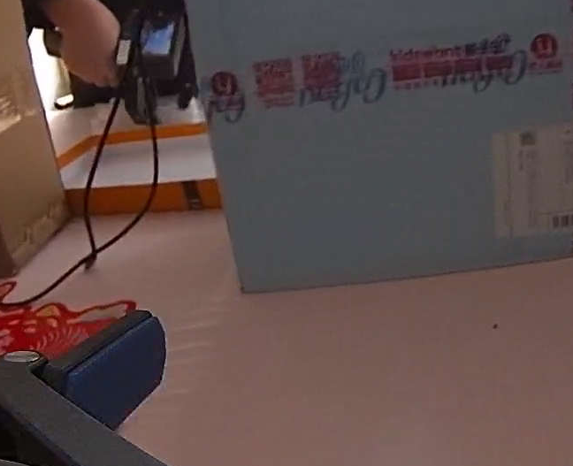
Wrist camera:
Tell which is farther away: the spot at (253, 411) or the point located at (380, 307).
It's the point located at (380, 307).
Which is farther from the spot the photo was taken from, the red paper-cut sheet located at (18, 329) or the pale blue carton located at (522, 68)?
I think the red paper-cut sheet.
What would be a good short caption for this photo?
Taped blue box on a pink surface
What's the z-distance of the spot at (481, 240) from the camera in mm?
It's roughly 431 millimetres from the lens.
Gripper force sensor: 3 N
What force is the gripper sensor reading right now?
The gripper force sensor reads 3 N.
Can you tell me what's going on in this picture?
A large pale blue box with printed tape sits on a pinkish surface, with a red cut-out decoration at the left, part of a gripper in the lower left corner, and a hand near a dark device with a cable in the background.
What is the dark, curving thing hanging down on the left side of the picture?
It's a black cable hanging from a dark device.
